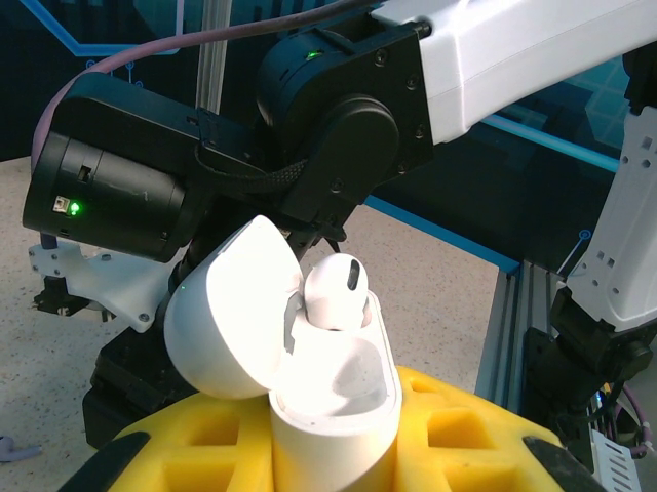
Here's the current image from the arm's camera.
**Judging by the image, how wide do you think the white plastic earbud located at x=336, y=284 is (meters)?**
about 0.013 metres

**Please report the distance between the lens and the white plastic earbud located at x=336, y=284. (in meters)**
about 0.078 metres

